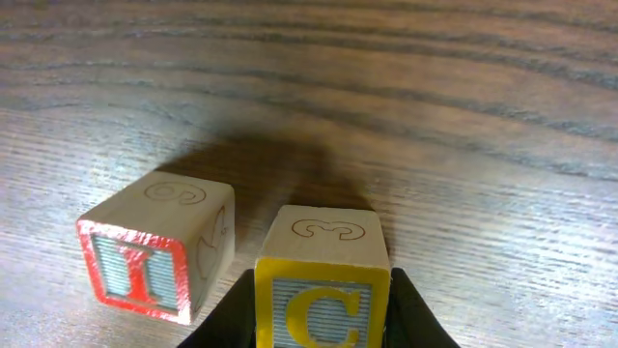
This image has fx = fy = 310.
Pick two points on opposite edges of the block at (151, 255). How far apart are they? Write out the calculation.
Real size ≈ 4.1 cm
Opposite edges: (141, 313), (167, 173)
Size in pixels = √((167 - 141)² + (313 - 173)²) = 142 px
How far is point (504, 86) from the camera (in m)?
0.07
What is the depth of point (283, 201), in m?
0.10
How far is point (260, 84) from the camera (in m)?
0.09
